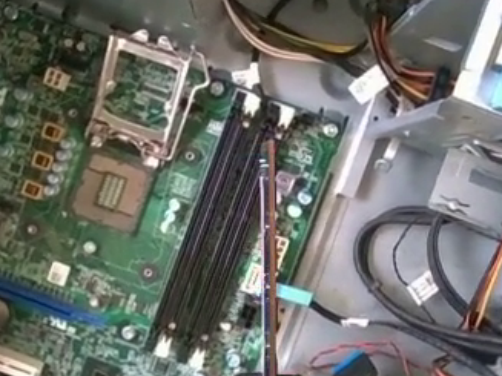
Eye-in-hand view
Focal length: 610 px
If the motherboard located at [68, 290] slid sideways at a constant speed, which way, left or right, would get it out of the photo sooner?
left
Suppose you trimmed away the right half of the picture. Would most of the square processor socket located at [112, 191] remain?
yes
